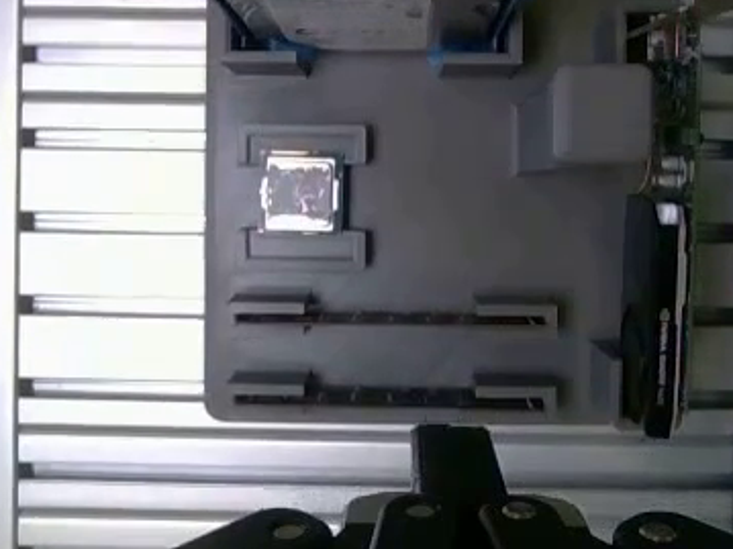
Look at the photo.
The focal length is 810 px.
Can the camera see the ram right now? yep
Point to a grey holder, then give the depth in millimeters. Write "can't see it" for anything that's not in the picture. column 425, row 215, 368 millimeters
